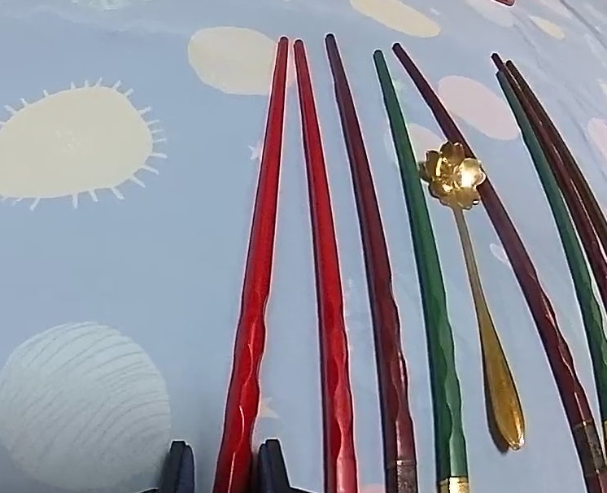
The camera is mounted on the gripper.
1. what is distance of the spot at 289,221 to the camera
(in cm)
16.6 cm
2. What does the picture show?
Red, green and dark chopsticks and a gold spoon are laid out on a pale blue patterned cloth, with dark gripper tips at the bottom edge.
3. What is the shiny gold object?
It is a small spoon with a flower-shaped bowl.
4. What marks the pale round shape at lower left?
Thin curved stripes
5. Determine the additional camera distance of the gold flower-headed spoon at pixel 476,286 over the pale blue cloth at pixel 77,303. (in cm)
4.2 cm
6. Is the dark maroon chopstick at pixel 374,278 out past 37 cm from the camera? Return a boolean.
false
